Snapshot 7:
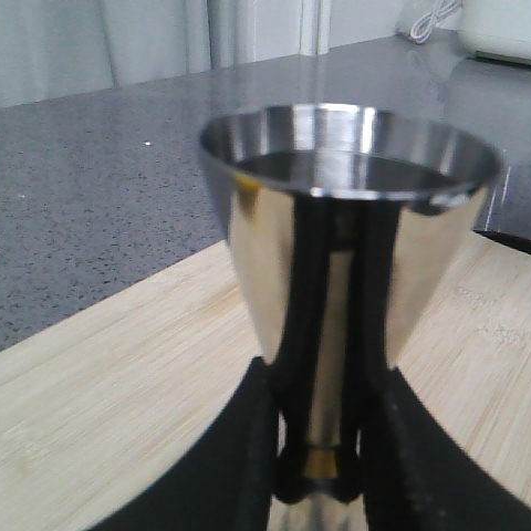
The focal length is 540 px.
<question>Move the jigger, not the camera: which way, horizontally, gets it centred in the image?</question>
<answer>left</answer>
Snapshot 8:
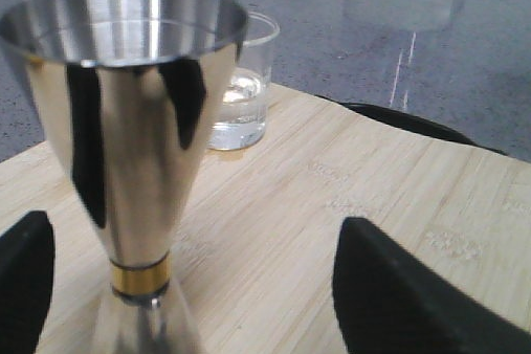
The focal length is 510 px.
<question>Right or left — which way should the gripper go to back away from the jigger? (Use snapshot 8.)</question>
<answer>right</answer>
